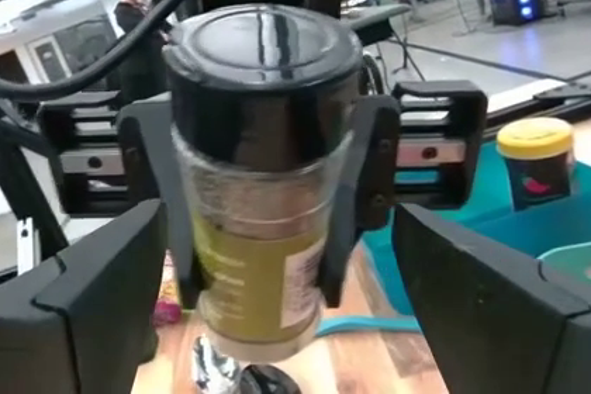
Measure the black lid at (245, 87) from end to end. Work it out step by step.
Actual size ≈ 3.9 cm
Edge pixels: (170, 87), (356, 87)
Size in pixels = 356 − 170 = 186 px
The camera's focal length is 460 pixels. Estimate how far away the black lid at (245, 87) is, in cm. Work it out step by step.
Depth = focal length × actual size / size in pixels = 460 × 3.9 / 186 = 9.6 cm
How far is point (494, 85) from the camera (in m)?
3.09
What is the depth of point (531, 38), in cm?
376.5
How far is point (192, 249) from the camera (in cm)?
13.1
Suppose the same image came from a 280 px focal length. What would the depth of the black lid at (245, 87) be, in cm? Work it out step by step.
Depth = focal length × actual size / size in pixels = 280 × 3.9 / 186 = 5.9 cm
